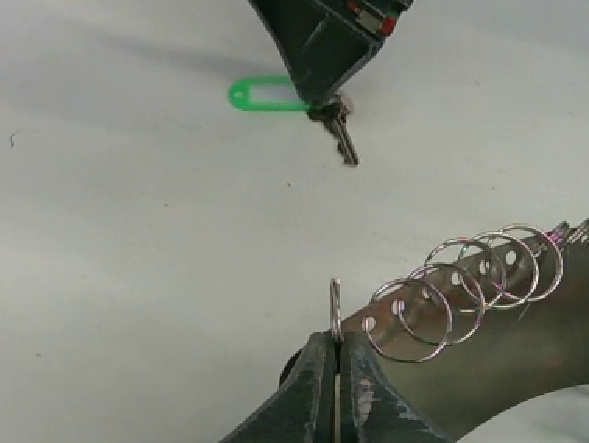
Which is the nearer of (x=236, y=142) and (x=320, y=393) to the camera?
(x=320, y=393)

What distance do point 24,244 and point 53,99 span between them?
3.56 inches

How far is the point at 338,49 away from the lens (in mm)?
272

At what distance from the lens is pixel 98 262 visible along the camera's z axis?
0.878 ft

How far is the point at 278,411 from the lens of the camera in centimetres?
9.3

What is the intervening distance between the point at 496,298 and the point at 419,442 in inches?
3.36

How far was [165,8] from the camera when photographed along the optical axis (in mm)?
373

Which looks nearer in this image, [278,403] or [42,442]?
[278,403]

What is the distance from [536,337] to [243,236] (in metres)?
0.146

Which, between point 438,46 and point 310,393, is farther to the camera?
point 438,46

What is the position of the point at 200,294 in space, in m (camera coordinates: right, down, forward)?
(-0.039, 0.031, 0.258)

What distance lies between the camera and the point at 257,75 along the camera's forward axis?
339mm

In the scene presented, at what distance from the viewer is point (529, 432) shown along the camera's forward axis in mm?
222

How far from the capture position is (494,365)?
0.531 ft

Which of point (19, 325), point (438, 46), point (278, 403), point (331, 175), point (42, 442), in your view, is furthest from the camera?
point (438, 46)

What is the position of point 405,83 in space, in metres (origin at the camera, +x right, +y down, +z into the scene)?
(0.062, -0.076, 0.337)

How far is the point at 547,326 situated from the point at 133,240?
181 mm

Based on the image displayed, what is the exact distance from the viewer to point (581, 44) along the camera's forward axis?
0.360 meters

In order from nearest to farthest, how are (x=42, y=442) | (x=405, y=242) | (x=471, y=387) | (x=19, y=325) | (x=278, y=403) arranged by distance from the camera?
(x=278, y=403) → (x=471, y=387) → (x=42, y=442) → (x=19, y=325) → (x=405, y=242)

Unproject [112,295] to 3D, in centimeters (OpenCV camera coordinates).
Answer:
(-7.5, 3.1, 25.8)

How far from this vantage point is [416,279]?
150 mm

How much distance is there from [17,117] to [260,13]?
138 mm

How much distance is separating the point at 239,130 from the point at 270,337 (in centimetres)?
11.7
